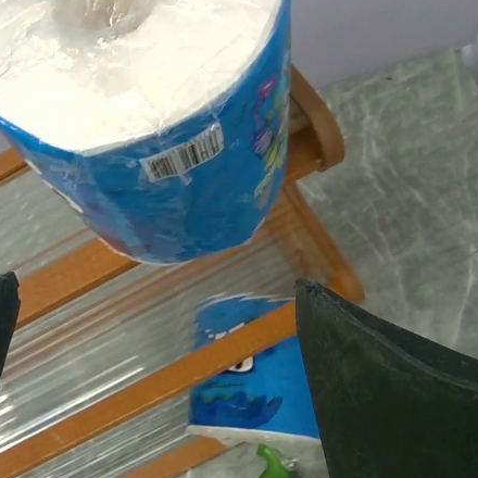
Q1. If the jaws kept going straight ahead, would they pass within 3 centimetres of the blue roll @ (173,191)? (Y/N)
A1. Y

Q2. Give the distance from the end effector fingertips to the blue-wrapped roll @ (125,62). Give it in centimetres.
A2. 6.8 centimetres

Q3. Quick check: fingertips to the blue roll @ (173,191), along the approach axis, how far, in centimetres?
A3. 2.8 centimetres

